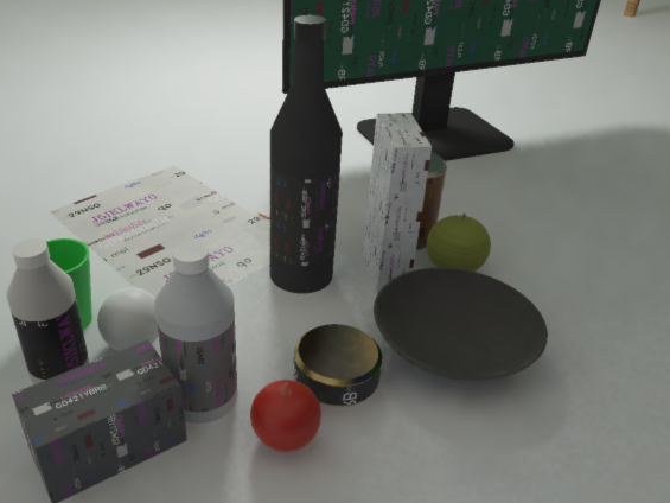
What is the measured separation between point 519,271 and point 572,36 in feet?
1.649

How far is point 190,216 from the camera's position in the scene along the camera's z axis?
89.0 centimetres

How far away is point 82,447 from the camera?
1.661 ft

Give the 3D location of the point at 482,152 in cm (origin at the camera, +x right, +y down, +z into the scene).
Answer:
(23.0, -15.7, 108.0)

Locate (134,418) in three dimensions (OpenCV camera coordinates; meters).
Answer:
(-0.164, 0.137, 0.526)

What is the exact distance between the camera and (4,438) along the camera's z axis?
567 millimetres

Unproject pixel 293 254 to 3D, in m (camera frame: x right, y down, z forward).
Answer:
(-0.047, 0.003, 0.736)

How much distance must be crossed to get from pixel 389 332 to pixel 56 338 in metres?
0.330

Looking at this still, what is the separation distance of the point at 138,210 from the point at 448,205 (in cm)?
43.5

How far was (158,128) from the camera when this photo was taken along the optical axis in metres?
1.118

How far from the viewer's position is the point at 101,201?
0.911 m

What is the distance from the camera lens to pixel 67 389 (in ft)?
1.729

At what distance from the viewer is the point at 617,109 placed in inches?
49.71

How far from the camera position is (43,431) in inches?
19.32

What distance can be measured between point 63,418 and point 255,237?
40.0 centimetres

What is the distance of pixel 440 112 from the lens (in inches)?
44.00
